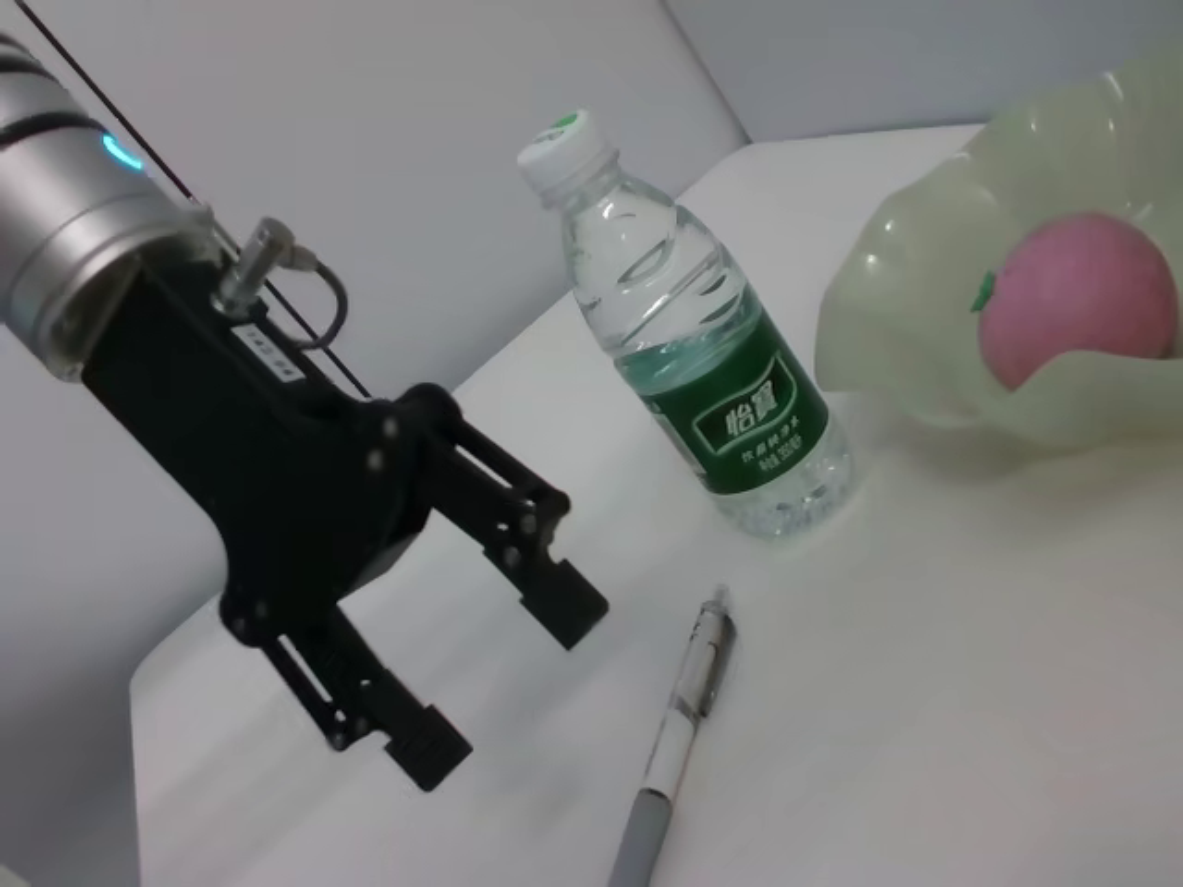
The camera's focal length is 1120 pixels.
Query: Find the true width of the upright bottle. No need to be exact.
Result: 6 cm
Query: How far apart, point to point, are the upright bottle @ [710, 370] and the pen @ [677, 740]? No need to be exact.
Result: 13 cm
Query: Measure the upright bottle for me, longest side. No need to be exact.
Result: 18 cm
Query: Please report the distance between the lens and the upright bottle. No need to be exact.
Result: 40 cm
